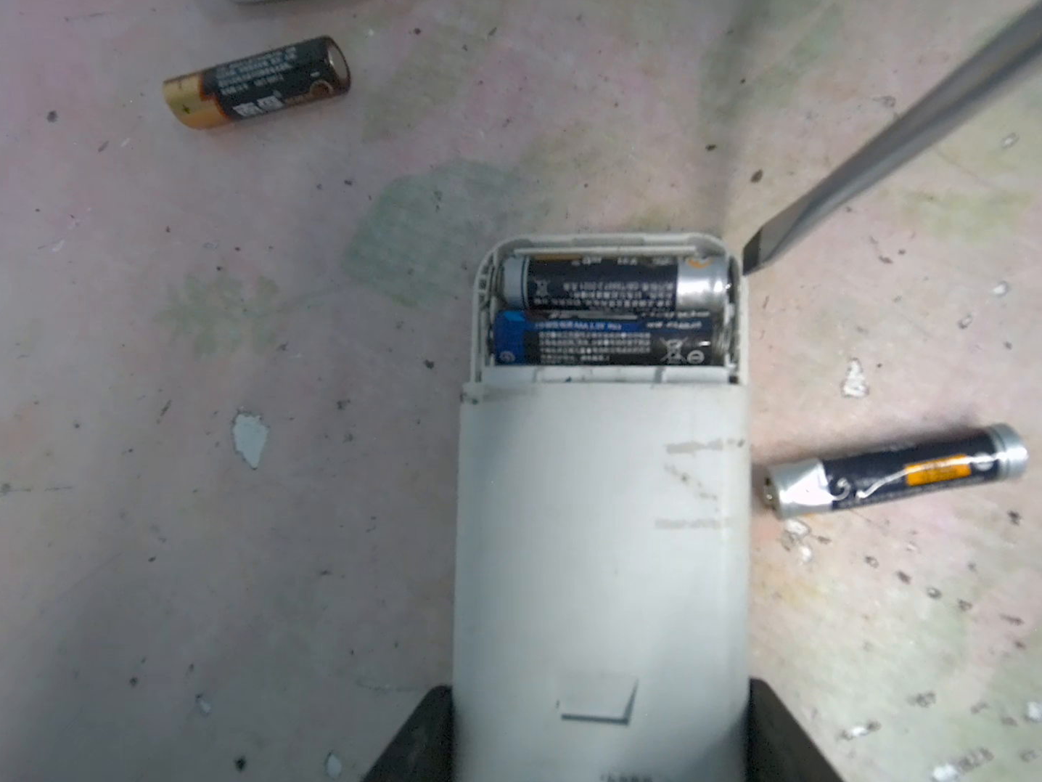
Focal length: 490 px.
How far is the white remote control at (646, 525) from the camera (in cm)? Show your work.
Actual size ~ 5.2 cm
Edges: (457, 523), (749, 527)
Size in pixels = sqrt((749 - 457)**2 + (527 - 523)**2) = 292 px
Depth = focal length * actual size / size in pixels = 490 * 5.2 / 292 = 8.7 cm
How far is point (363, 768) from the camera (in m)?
0.109
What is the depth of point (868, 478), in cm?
8.9
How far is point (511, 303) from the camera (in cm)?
9.8
